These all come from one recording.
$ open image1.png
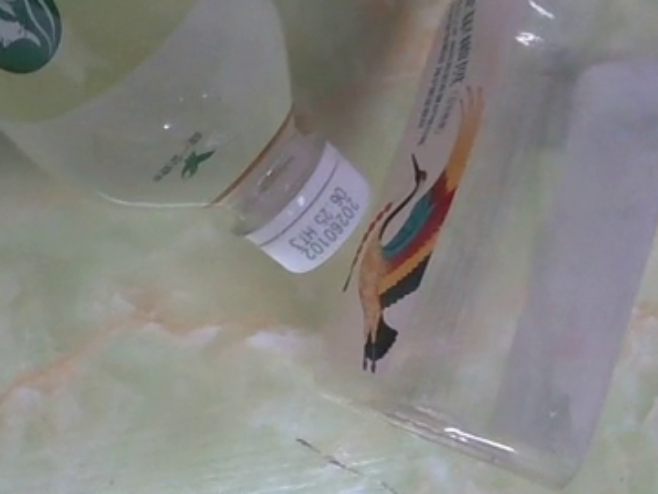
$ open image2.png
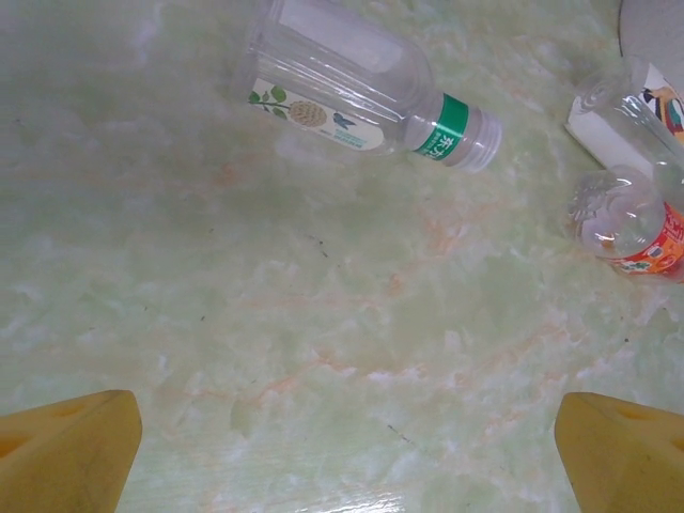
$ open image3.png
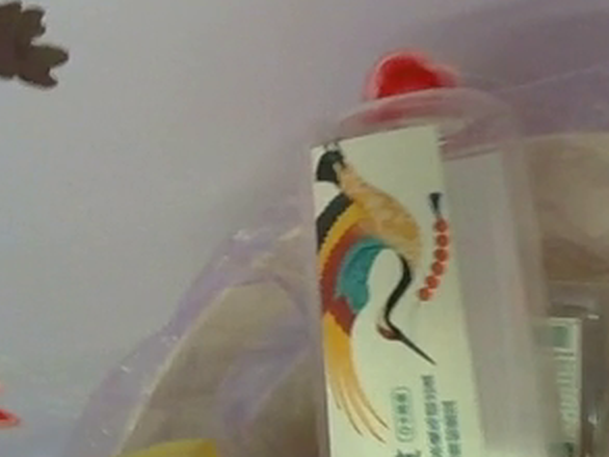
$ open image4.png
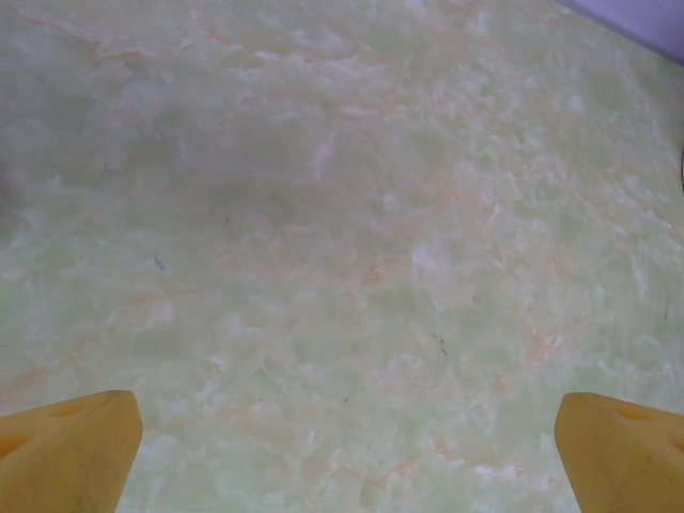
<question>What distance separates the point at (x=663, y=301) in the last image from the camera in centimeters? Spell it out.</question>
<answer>Thirty-eight centimetres</answer>
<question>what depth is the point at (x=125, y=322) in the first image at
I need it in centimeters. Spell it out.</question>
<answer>Nineteen centimetres</answer>
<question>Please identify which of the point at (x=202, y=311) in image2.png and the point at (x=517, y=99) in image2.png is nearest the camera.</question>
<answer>The point at (x=202, y=311) in image2.png</answer>
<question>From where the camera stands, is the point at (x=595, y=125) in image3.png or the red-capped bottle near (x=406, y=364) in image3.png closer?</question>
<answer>The red-capped bottle near (x=406, y=364) in image3.png</answer>
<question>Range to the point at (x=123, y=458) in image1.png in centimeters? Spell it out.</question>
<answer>Nineteen centimetres</answer>
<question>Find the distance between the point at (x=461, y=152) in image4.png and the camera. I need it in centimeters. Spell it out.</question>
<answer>Thirty-three centimetres</answer>
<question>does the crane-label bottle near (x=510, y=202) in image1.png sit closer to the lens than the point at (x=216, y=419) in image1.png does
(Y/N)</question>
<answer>Y</answer>
